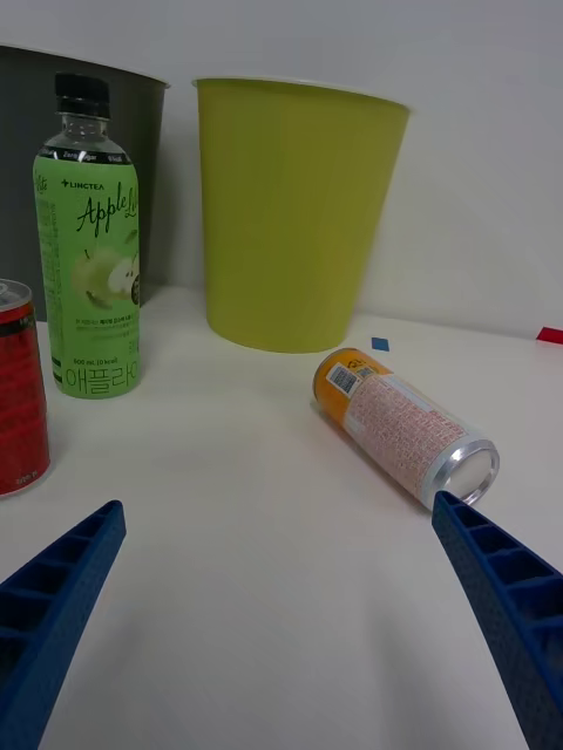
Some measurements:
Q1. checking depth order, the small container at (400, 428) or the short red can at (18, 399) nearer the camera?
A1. The short red can

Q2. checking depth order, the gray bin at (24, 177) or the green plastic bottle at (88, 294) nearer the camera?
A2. The green plastic bottle

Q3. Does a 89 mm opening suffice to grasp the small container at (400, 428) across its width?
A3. Yep

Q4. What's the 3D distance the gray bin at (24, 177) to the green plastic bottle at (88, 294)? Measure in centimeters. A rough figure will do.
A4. Approximately 17 cm

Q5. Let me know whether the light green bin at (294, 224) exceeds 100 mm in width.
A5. Yep

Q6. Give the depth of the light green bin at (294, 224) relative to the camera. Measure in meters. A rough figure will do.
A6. Approximately 0.40 m

